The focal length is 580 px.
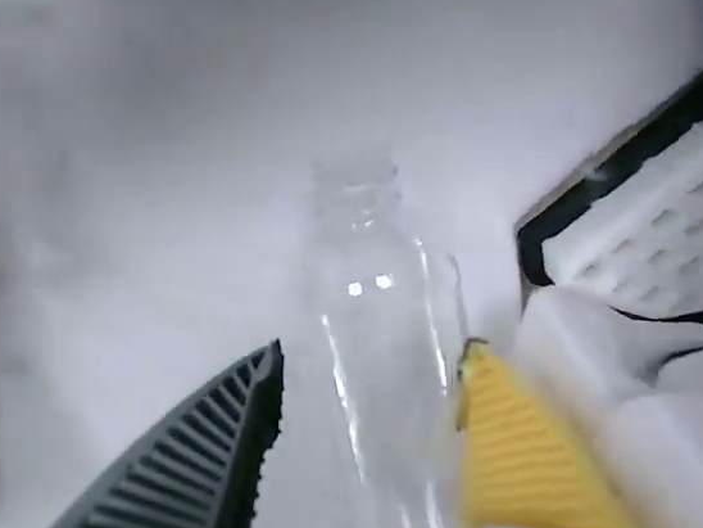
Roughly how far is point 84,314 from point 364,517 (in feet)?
0.405

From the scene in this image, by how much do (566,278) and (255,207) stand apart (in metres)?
0.090

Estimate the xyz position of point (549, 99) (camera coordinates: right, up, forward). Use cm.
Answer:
(5.3, 4.4, 16.0)

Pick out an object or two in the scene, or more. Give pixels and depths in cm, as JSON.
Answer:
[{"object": "uncapped bottle", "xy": [380, 293], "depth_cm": 17.8}]

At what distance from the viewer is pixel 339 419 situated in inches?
7.70

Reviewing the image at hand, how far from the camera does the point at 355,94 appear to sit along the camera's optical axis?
15.6 cm

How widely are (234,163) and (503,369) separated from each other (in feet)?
0.298

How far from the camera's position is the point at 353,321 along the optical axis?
7.12 inches

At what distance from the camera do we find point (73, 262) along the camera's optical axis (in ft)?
0.553

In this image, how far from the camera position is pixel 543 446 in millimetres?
101

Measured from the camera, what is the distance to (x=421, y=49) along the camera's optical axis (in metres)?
0.153

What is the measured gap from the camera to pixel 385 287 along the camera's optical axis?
17.7cm

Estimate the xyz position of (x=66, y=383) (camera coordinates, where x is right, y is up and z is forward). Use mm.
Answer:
(-92, -39, 184)

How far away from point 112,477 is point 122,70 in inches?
4.35

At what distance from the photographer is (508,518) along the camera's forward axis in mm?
87
